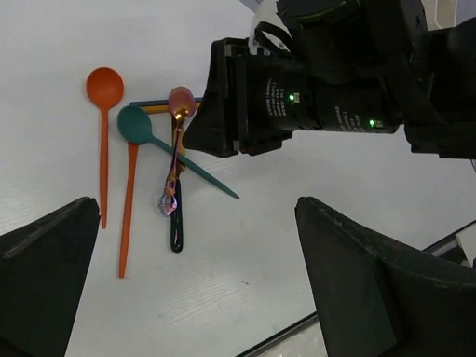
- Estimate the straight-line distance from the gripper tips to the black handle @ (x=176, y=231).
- The black handle @ (x=176, y=231) is located 266mm from the end effector's fingertips.
